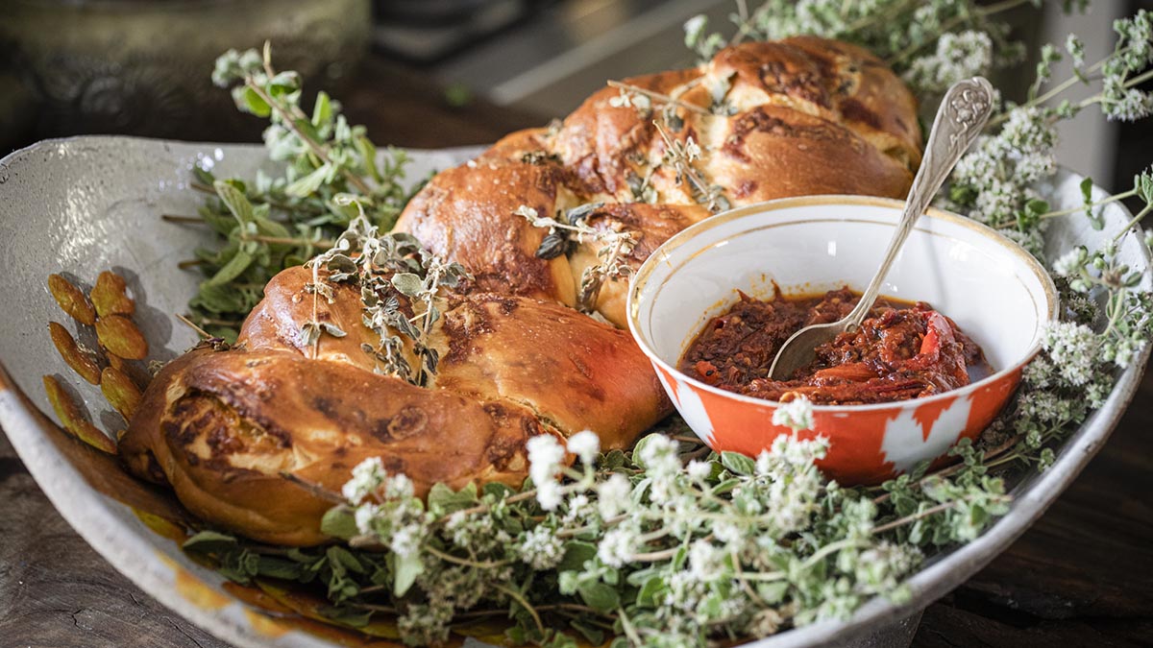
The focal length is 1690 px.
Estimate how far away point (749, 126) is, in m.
0.596
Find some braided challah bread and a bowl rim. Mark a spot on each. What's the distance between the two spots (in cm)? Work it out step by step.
Braided challah bread: at (512, 292), depth ≈ 56.5 cm
Bowl rim: at (836, 202), depth ≈ 56.6 cm
Difference in the image plane ≈ 11.3 cm
Depth difference = 56.6 - 56.5 = 0.1 cm
Total distance = √(difference in the image plane² + depth difference²) = √(11.3² + 0.1²) = 11.3 cm
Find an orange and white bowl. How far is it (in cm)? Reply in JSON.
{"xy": [836, 262], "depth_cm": 57.3}
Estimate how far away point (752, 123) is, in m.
0.596
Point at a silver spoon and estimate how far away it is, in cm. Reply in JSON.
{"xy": [926, 184], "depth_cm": 54.8}
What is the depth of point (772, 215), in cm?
56.7
